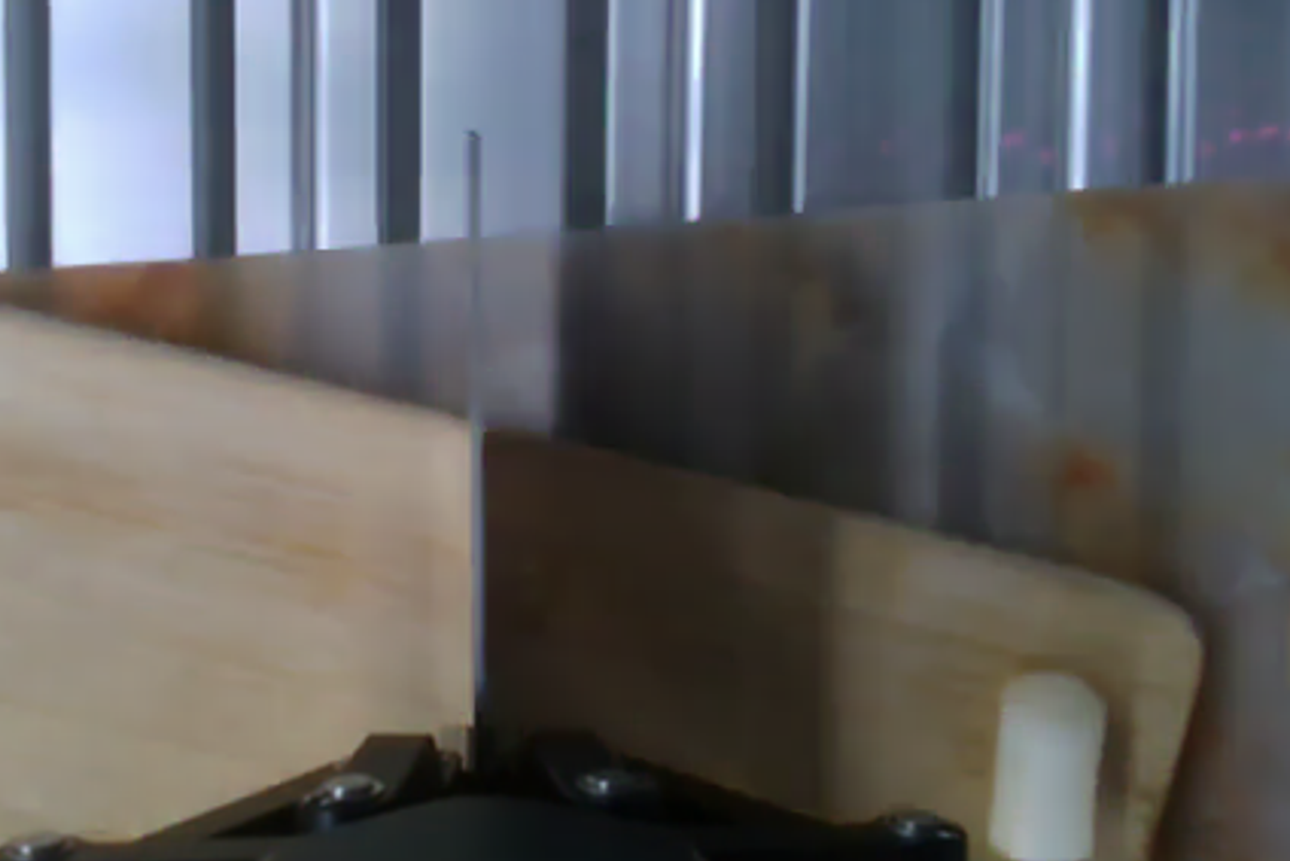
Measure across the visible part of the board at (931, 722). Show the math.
Actual size ~ 13.8 cm
Edge pixels: (491, 611), (1170, 783)
Size in pixels = sqrt((1170 - 491)**2 + (783 - 611)**2) = 700 px
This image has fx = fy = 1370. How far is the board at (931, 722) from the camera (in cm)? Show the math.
Distance from the camera = focal length * actual size / size in pixels = 1370 * 13.8 / 700 = 27.0 cm
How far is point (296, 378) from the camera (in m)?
0.28
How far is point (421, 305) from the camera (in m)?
0.28
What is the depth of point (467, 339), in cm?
28.3
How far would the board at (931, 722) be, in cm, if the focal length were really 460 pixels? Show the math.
Distance from the camera = focal length * actual size / size in pixels = 460 * 13.8 / 700 = 9.1 cm
